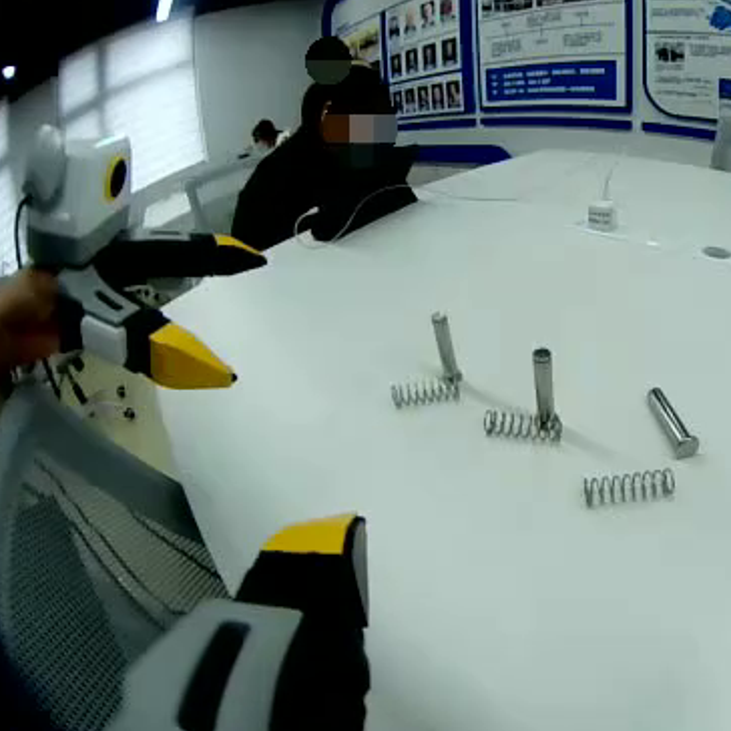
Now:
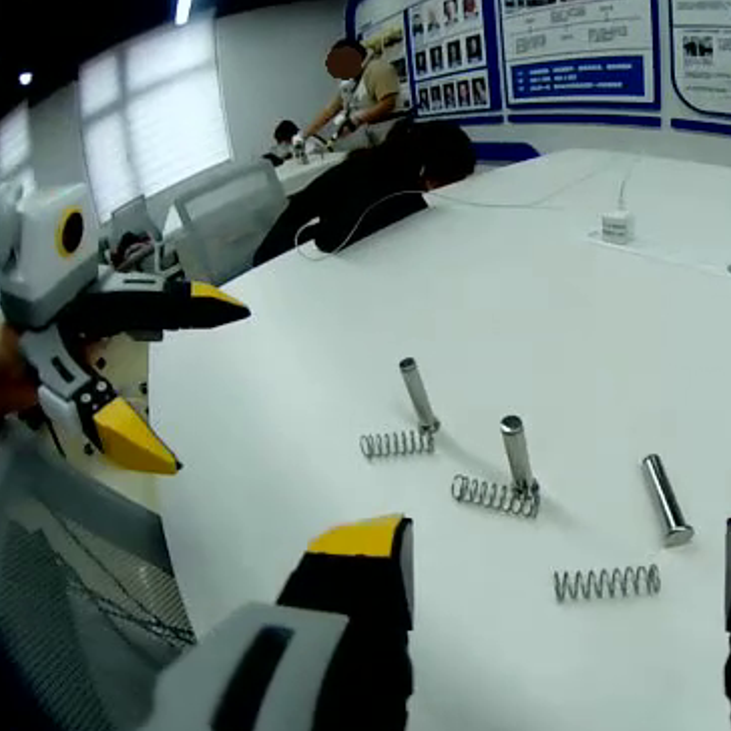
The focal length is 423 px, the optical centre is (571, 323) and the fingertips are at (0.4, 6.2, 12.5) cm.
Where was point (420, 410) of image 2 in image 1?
[446, 363]
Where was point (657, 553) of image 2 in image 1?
[670, 462]
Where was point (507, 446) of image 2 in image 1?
[536, 379]
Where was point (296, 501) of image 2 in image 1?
[330, 447]
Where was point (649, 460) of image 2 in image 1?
[653, 393]
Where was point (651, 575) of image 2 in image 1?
[666, 477]
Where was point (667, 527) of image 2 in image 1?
[676, 441]
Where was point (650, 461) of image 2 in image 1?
[654, 393]
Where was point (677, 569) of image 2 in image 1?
[689, 474]
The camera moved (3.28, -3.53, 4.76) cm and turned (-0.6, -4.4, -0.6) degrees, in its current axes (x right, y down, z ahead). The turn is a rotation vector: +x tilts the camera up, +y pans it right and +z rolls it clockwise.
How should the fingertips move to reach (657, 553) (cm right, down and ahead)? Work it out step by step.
Same point in image 1: (670, 462)
Lens distortion: too large to triangulate
Depth ≈ 19.7 cm
Right of the camera ≈ 4.5 cm
Down from the camera ≈ 12.2 cm
Offset = (right, down, depth) - fingertips = (4.5, 12.2, 19.7) - (0.4, 6.2, 12.5) = (4.1, 6.0, 7.2) cm
Between the fingers? no
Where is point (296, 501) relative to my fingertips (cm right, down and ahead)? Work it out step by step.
Same point in image 1: (330, 447)
Lens distortion: too large to triangulate
Depth ≈ 22.1 cm
Right of the camera ≈ -18.5 cm
Down from the camera ≈ 11.9 cm
Offset = (right, down, depth) - fingertips = (-18.5, 11.9, 22.1) - (0.4, 6.2, 12.5) = (-18.9, 5.7, 9.6) cm
Between the fingers? no
